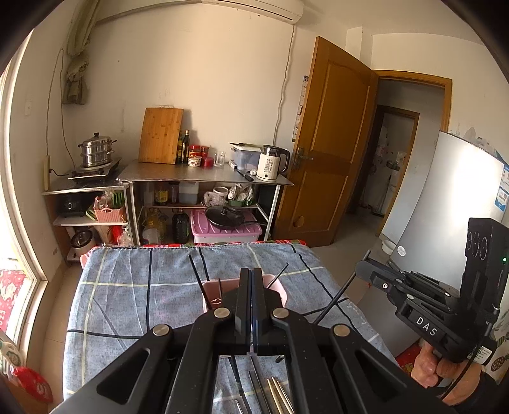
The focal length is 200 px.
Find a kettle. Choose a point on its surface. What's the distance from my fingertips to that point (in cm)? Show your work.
Where the fingertips would meet: pixel (251, 274), depth ≈ 13.1 cm
Kettle: pixel (267, 171), depth ≈ 129.7 cm
Forward = object depth − fingertip depth = 129.7 − 13.1 = 116.6 cm
Right of the fingertips ≈ 10.5 cm
Down from the fingertips ≈ -38.2 cm
Distance = √(forward² + right² + down²) = √(116.6² + 10.5² + (-38.2)²) = 123.1 cm
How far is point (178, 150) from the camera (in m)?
1.382
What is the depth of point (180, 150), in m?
1.387
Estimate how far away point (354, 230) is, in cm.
262.8
